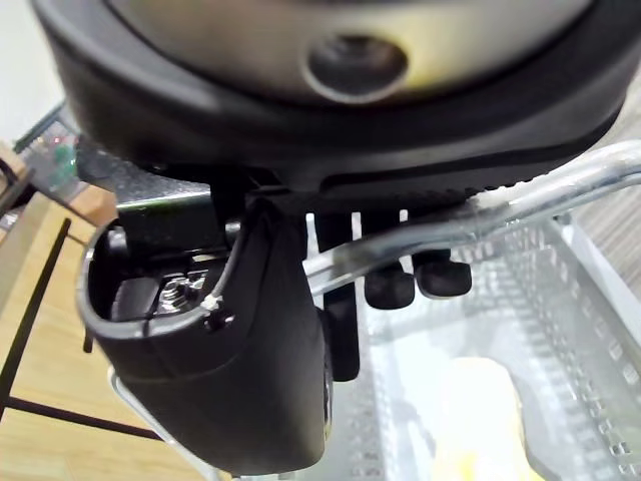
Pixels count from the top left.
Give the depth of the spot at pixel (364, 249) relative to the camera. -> The depth is 10.3 cm.
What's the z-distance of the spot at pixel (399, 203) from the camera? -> Depth: 8.3 cm.
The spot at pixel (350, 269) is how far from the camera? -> Looks like 10.4 cm.
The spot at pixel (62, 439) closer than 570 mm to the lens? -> yes
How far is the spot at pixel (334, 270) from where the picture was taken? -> Depth: 10.4 cm.
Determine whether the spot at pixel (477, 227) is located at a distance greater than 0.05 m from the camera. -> yes
